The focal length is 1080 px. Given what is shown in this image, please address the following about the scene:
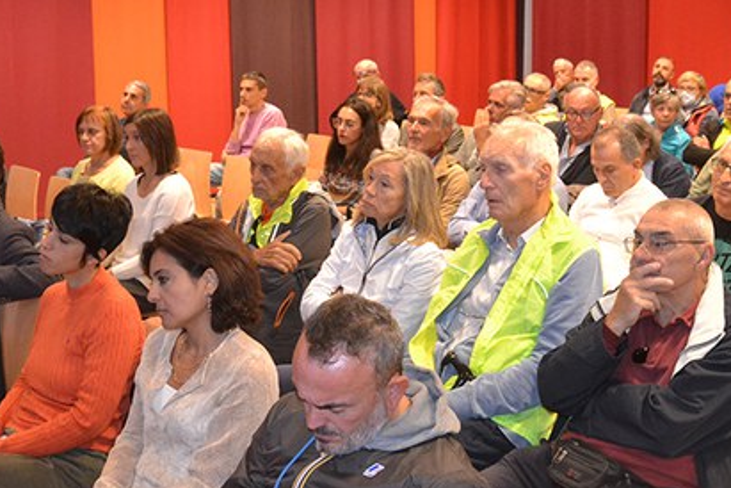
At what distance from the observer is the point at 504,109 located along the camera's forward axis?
272 inches

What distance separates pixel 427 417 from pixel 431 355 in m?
1.18

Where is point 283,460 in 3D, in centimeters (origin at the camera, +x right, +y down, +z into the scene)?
(-16, 43, 220)

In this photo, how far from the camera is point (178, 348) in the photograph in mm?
2750

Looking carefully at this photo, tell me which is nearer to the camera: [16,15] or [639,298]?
[639,298]

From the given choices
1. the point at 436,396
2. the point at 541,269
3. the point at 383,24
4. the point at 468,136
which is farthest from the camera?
the point at 383,24

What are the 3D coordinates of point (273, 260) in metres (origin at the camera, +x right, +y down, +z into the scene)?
(-0.33, 0.06, 3.94)

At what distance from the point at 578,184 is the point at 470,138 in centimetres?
168

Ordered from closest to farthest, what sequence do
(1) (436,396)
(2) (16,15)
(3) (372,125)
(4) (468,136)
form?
(1) (436,396) < (3) (372,125) < (4) (468,136) < (2) (16,15)

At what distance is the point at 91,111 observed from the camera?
5387 mm

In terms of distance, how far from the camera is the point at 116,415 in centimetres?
295

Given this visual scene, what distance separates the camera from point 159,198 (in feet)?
15.2

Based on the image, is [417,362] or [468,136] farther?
[468,136]

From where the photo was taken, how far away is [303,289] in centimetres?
403

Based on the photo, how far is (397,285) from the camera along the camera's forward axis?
136 inches

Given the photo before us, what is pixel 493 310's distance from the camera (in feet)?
9.89

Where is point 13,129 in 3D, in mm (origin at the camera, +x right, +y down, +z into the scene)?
(-2860, -937, 8851)

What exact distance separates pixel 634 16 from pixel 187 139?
509cm

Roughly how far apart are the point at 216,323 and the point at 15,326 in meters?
1.13

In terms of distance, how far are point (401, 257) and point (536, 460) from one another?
904mm

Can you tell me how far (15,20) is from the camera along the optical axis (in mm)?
8763

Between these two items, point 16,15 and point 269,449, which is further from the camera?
point 16,15

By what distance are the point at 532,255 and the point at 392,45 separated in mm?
8531
